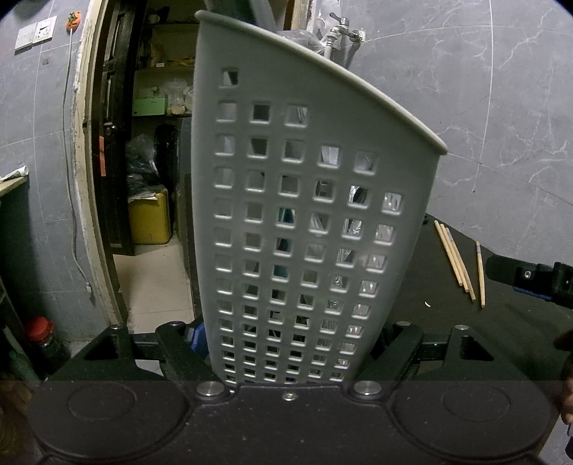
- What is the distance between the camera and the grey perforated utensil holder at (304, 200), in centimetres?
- 7.5 centimetres
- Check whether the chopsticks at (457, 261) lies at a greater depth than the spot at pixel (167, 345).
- yes
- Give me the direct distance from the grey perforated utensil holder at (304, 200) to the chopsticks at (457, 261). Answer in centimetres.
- 40.4 centimetres
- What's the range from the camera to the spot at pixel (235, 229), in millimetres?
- 81 millimetres
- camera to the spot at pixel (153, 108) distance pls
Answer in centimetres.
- 146.8 centimetres
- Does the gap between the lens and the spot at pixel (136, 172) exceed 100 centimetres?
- yes
